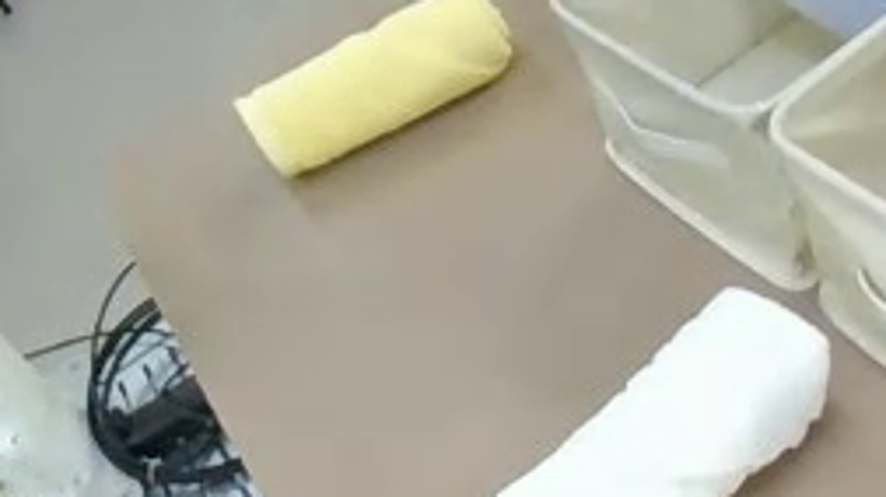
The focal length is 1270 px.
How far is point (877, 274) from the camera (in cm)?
59.6
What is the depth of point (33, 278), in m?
2.719
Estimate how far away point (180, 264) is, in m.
1.019
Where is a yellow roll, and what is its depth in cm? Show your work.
Location: (443, 47)
Opposite edges: (255, 141), (503, 17)
Apparent span = sqrt((503 - 255)^2 + (141 - 17)^2) = 277 px
Actual span ≈ 21.4 cm
Depth = focal length * actual span / apparent span = 1270 * 21.4 / 277 = 98.1 cm
